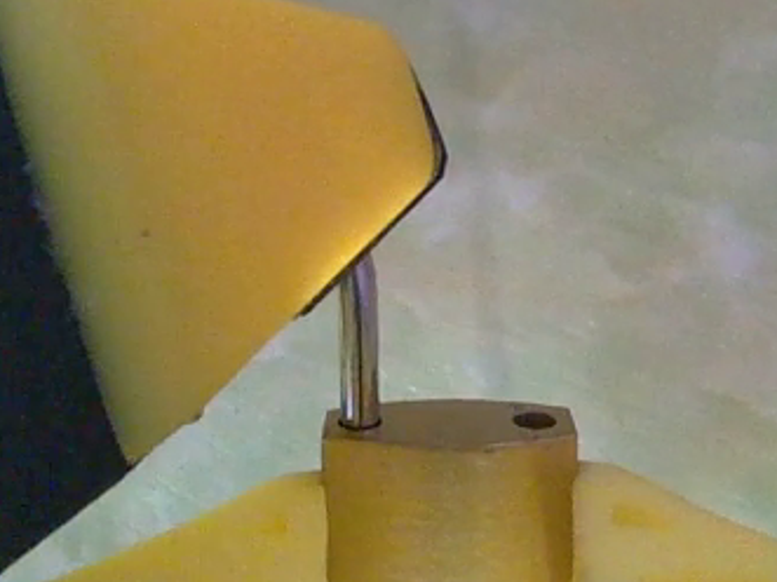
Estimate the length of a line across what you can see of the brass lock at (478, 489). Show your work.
Actual size: about 2.3 cm
Endpoints: (325, 489), (571, 489)
Size in pixels = 571 - 325 = 246 px
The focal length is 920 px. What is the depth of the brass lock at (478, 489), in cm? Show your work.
Distance = focal length * actual size / size in pixels = 920 * 2.3 / 246 = 8.6 cm
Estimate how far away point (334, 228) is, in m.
0.071
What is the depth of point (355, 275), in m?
0.089
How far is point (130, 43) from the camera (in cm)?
6.1
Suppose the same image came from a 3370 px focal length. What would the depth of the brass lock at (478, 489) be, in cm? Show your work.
Distance = focal length * actual size / size in pixels = 3370 * 2.3 / 246 = 31.5 cm
